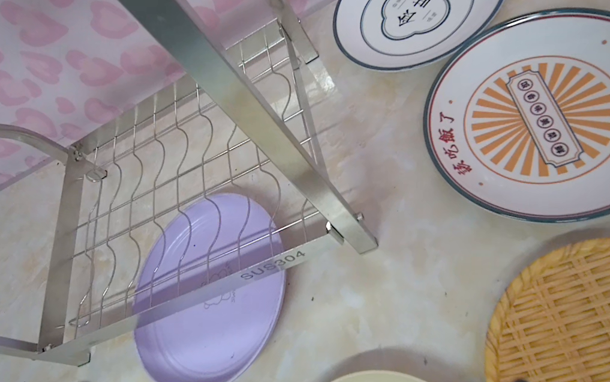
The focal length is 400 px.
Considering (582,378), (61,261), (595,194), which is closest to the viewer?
(582,378)

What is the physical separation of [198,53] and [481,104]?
1.036 ft

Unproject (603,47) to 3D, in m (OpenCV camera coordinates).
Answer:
(0.262, -0.119, 0.356)

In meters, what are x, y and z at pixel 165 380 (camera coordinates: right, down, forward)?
(-0.142, 0.179, 0.412)

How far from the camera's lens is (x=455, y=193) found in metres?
0.38

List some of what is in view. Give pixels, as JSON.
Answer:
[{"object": "lilac plate", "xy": [209, 307]}]

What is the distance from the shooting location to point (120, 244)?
21.76 inches

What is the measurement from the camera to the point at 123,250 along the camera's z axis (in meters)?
0.55

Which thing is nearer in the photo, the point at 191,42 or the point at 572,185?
the point at 191,42

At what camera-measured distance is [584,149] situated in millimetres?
336

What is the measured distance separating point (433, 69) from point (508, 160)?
13.1 centimetres

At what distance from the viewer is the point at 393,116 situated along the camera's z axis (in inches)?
17.24

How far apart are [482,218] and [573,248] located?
73 millimetres

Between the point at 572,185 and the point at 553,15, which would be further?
the point at 553,15

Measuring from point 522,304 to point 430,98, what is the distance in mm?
193

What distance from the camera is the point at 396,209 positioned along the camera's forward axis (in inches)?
15.56

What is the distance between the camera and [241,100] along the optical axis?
18.4cm

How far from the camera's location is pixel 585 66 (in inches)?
14.23
